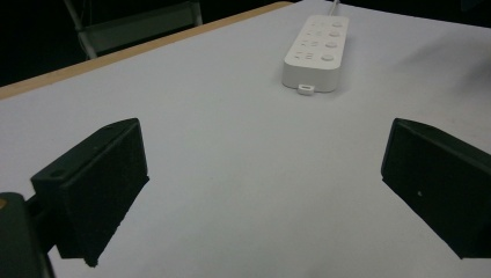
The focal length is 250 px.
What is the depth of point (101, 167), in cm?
6.9
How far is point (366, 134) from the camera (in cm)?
24.7
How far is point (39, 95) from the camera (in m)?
0.343
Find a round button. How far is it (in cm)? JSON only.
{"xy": [328, 58], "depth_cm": 30.8}
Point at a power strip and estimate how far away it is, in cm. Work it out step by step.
Location: (313, 59)
Edge pixels: (289, 49), (340, 58)
Apparent size = √((340 - 289)² + (58 - 49)²) = 52 px
Real size ≈ 6.8 cm
Distance from the camera = focal length × real size / apparent size = 250 × 6.8 / 52 = 32.7 cm
